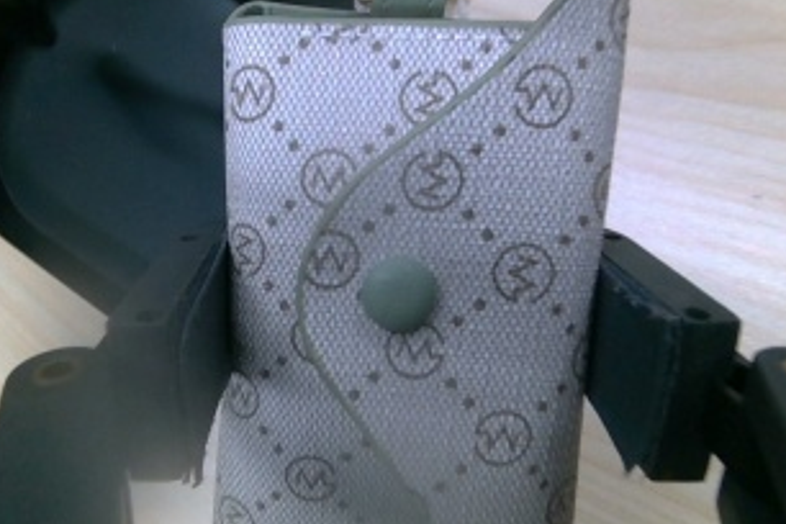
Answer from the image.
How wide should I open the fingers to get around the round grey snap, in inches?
Around 0.4 inches.
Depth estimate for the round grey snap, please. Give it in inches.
Around 3.0 inches.
